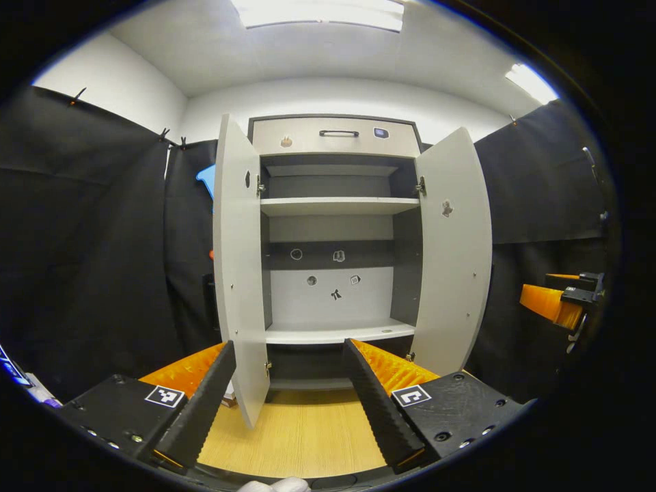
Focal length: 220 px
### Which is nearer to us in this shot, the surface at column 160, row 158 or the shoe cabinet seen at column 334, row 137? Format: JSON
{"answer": "shoe cabinet seen at column 334, row 137"}

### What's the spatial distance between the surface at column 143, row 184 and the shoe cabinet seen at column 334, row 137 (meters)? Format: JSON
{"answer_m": 0.949}

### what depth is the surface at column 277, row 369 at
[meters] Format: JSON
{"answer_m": 0.580}

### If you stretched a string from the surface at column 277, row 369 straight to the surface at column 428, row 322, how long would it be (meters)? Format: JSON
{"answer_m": 0.477}

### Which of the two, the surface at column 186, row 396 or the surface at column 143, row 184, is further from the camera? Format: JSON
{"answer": "surface at column 143, row 184"}

